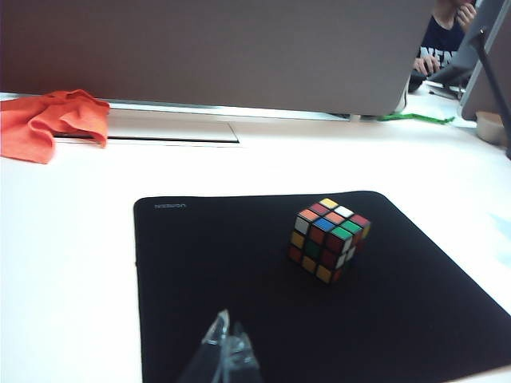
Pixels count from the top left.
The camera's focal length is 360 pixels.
How far is the cube beyond where the jaws currently end, along the gripper axis, in inches?
8.7 inches.
hmm, the cube... left of my hand or right?
Right.
